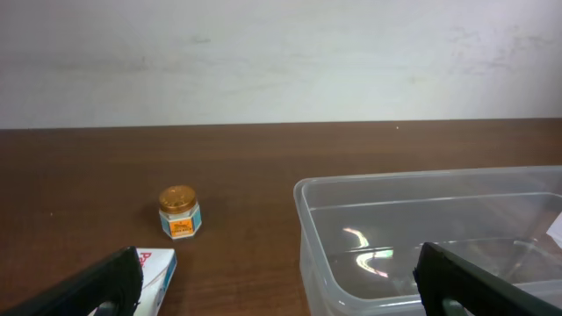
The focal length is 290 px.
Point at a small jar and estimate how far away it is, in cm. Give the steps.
Position in the image: (180, 213)
Opposite edges: (176, 186), (183, 237)
Span in pixels = sqrt((183 - 176)^2 + (237 - 186)^2) = 51 px
Physical span ≈ 5.7 cm
Distance = focal length * physical span / span in pixels = 290 * 5.7 / 51 = 32.4 cm
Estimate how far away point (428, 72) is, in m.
0.634
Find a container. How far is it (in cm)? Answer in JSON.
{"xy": [483, 211], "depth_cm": 33.0}
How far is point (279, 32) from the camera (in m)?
0.548
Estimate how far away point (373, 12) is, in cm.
55.8
